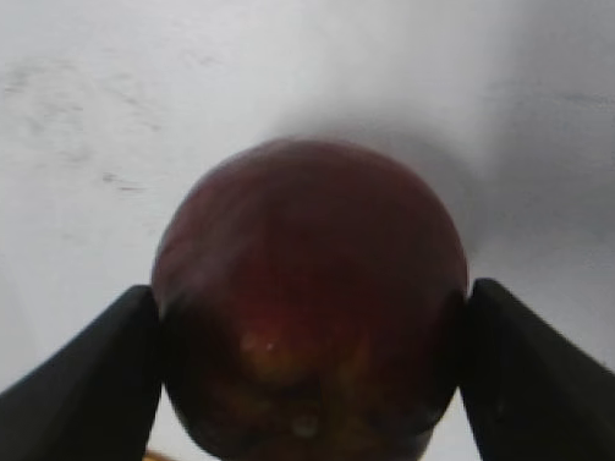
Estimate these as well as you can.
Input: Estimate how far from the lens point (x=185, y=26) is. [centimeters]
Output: Approx. 18 cm.
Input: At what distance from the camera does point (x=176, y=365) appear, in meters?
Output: Approx. 0.11 m.
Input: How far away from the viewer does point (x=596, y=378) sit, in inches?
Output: Approx. 3 in.
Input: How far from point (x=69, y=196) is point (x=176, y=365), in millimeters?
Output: Approx. 124 mm.
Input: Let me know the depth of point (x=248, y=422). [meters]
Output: Approx. 0.10 m.
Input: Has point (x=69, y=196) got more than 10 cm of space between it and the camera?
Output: Yes.
